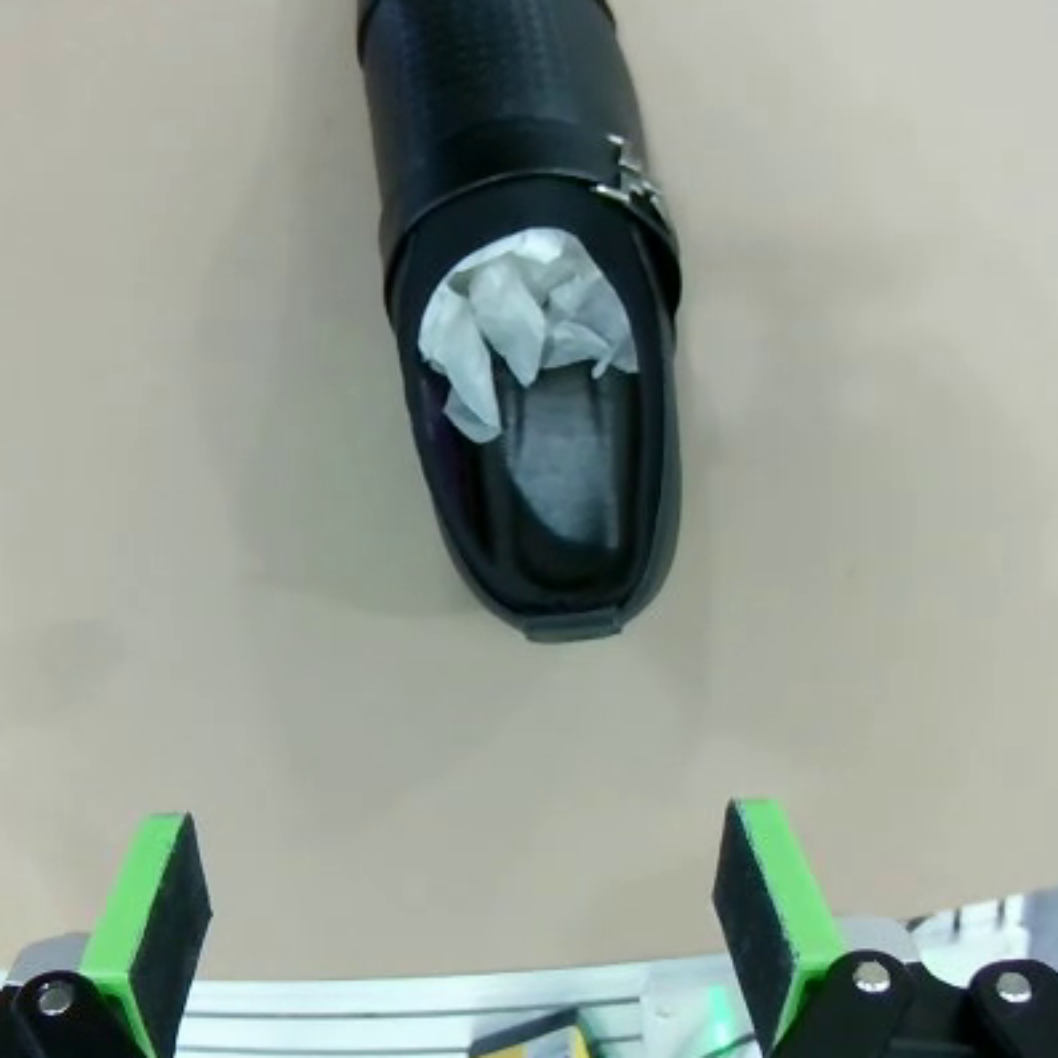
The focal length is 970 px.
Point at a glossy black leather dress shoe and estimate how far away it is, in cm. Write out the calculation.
Pixel: (497, 81)
Edge pixels: (386, 276), (675, 243)
Apparent span = sqrt((675 - 386)^2 + (276 - 243)^2) = 291 px
Real span ≈ 7.8 cm
Depth = focal length * real span / apparent span = 970 * 7.8 / 291 = 26.0 cm
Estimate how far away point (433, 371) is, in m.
0.25
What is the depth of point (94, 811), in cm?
38.8
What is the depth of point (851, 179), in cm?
30.5
